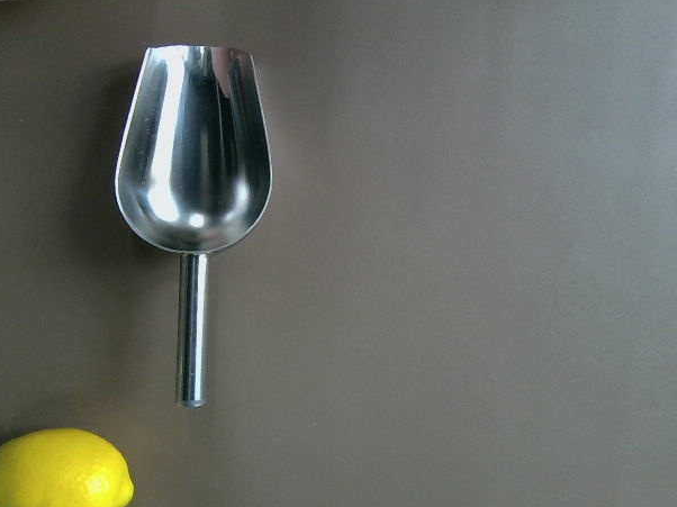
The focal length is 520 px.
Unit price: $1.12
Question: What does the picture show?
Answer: A shiny metal scoop lies on a plain grey-brown surface, with a yellow lemon partly in view at the bottom left.

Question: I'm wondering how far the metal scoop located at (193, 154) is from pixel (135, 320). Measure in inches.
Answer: 5.0 inches

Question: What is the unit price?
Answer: $1.12

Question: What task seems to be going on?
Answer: No task is clearly under way; the objects are just lying on a surface.

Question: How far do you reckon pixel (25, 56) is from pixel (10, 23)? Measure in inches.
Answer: 1.0 inches

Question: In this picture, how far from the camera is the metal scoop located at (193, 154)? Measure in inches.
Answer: 13.8 inches

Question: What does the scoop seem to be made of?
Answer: Shiny metal, likely stainless steel

